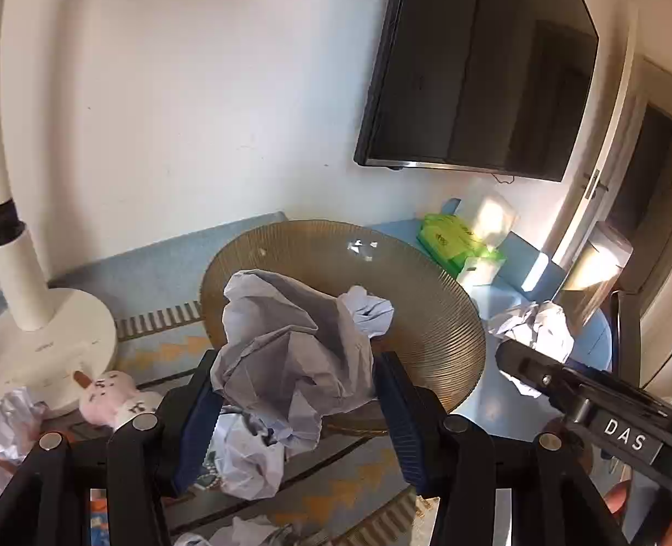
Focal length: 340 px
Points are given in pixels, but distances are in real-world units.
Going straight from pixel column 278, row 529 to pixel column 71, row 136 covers 14 in.
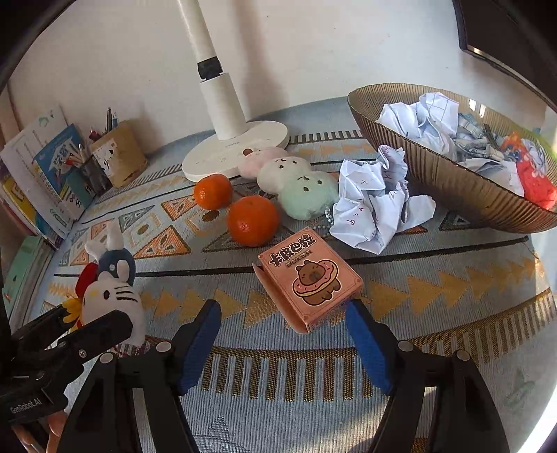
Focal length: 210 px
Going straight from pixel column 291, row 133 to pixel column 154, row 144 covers 12 in.
